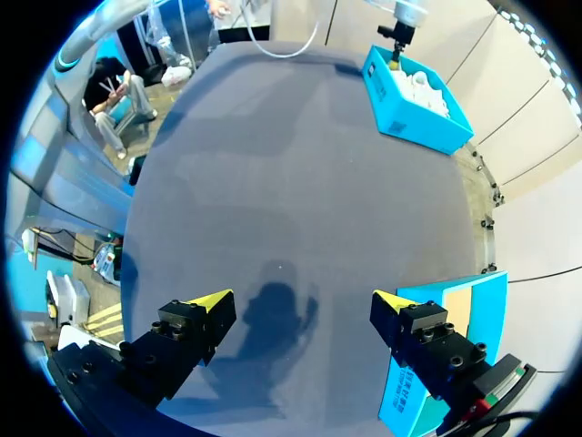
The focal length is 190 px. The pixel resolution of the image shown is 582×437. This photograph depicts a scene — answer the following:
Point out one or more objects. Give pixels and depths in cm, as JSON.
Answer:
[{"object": "bare table", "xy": [300, 164], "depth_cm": 40.7}]

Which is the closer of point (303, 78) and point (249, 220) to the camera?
point (249, 220)

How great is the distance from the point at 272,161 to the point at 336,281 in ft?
0.932

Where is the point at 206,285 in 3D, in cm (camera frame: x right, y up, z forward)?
(-18.7, -11.8, 32.1)

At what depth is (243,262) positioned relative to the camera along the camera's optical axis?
34.2cm

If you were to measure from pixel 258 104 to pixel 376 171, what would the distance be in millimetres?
362

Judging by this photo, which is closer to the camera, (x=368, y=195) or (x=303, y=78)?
(x=368, y=195)

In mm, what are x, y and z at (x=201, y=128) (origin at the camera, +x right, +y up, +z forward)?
(-270, 249, 406)

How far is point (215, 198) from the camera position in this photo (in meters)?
0.366

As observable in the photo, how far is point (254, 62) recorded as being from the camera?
50.7 cm

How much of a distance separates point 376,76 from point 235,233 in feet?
2.007

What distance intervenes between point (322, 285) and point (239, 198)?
238 millimetres

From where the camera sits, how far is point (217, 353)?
11.32 inches

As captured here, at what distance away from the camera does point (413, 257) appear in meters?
0.385

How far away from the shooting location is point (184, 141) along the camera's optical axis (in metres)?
0.392

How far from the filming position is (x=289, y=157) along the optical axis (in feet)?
1.341

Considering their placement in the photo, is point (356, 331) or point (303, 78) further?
point (303, 78)

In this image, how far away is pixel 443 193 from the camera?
17.53 inches
